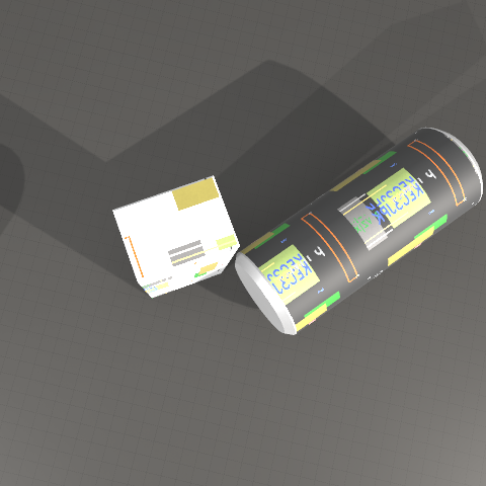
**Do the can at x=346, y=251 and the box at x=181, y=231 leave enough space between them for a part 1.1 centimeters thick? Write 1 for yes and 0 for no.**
0

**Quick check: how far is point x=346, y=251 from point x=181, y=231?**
10.0 centimeters

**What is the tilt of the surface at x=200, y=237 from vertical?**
90°

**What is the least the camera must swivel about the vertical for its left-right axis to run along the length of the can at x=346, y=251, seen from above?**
35°

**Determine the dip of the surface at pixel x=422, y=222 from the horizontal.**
37°

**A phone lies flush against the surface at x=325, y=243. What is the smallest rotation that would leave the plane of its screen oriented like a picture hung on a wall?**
81°

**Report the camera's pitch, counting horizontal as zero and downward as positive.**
79°

